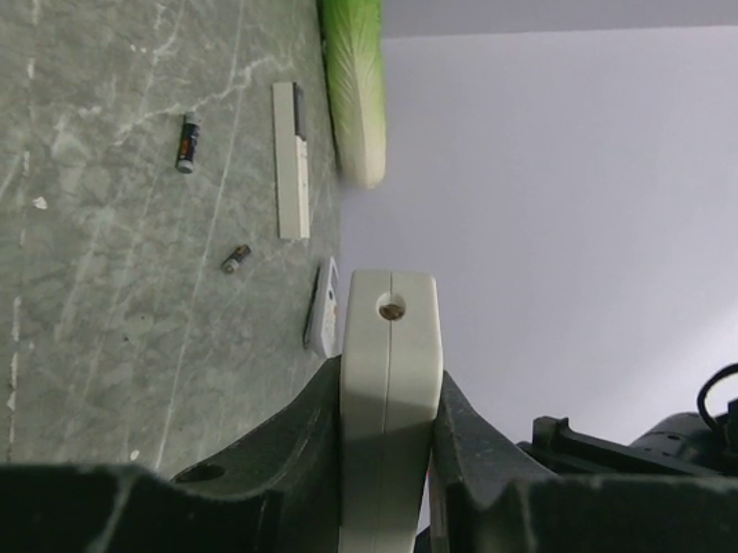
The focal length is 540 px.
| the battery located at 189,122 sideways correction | left by 14.7 centimeters |
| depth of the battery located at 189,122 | 35.4 centimeters |
